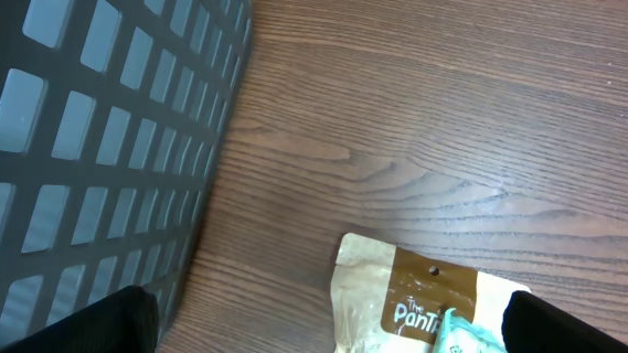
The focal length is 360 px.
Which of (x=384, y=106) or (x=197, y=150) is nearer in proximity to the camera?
(x=197, y=150)

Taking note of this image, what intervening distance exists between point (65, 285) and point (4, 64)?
94mm

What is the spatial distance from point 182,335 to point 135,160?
0.208 metres

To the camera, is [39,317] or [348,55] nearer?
[39,317]

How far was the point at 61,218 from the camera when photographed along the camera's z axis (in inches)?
5.63

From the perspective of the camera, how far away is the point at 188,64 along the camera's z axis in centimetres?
20.6

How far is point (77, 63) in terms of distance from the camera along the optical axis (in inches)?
5.17

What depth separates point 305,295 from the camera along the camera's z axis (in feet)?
1.002

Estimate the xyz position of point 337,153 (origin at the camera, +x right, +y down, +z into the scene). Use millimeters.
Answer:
(20, -19, 311)

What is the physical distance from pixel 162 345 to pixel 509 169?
338mm

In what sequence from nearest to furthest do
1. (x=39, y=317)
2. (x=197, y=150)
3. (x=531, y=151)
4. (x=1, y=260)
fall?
(x=1, y=260), (x=39, y=317), (x=197, y=150), (x=531, y=151)

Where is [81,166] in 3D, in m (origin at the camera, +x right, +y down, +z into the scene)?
(-0.093, -0.004, 0.146)

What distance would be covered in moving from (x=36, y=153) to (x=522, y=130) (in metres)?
0.313

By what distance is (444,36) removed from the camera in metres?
0.304

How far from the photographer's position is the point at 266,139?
1.057 ft

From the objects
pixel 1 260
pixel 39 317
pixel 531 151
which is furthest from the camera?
pixel 531 151

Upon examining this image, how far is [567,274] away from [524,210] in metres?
0.059

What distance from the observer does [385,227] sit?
299mm

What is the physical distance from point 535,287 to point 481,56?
0.634ft

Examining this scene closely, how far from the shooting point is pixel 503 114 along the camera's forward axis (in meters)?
0.290

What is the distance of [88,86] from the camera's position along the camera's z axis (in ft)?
0.456

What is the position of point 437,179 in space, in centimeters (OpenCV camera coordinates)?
(10.3, 0.2, 29.5)

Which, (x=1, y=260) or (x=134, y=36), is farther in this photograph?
(x=134, y=36)
